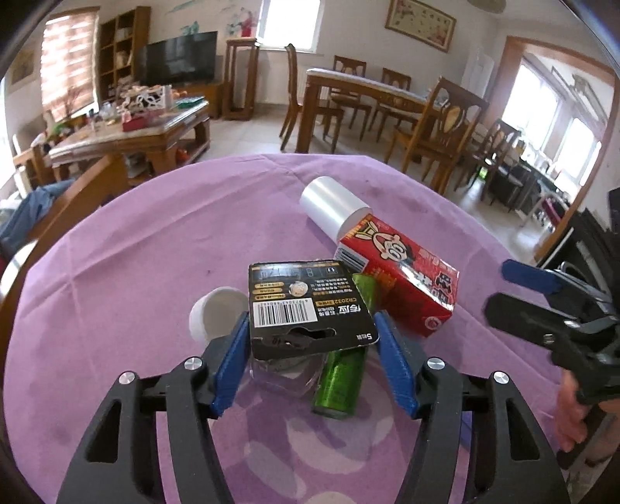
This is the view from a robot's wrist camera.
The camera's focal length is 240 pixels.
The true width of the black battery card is 2.3 inches.
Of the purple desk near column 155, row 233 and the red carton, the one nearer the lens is the red carton.
